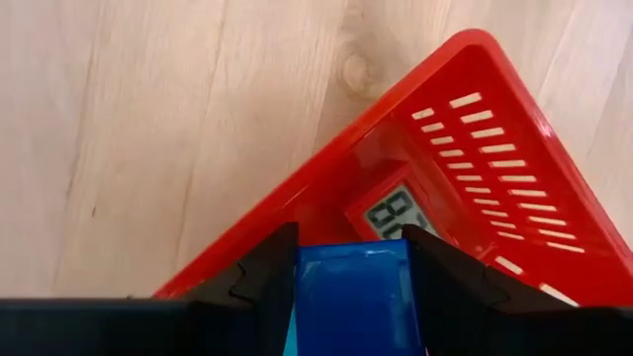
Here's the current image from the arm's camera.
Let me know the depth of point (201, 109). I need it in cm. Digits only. 13
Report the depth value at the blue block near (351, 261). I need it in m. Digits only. 0.08
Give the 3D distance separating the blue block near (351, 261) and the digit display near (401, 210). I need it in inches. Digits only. 2
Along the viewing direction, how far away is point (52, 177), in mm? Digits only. 130
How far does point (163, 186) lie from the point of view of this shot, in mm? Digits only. 137
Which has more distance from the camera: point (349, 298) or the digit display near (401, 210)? digit display near (401, 210)
